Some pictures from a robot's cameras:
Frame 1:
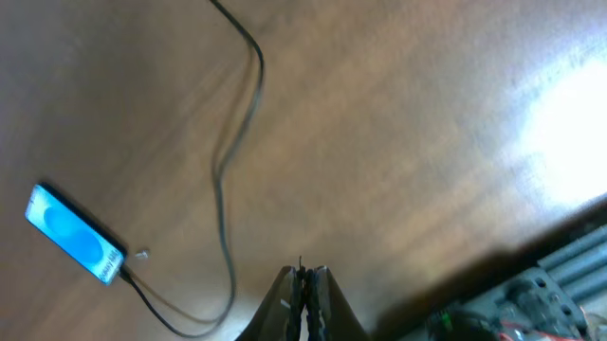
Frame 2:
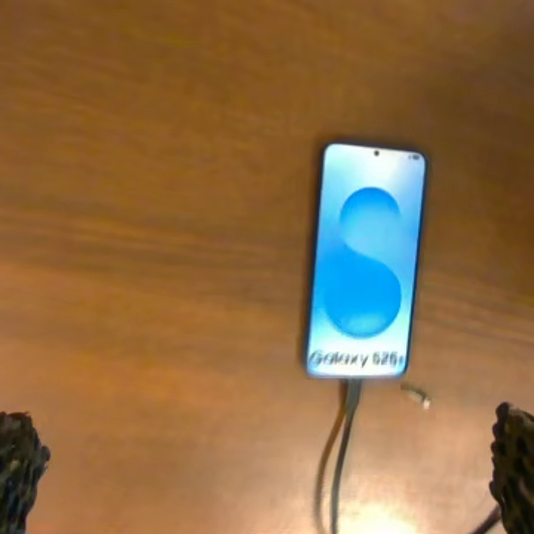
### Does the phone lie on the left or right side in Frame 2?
right

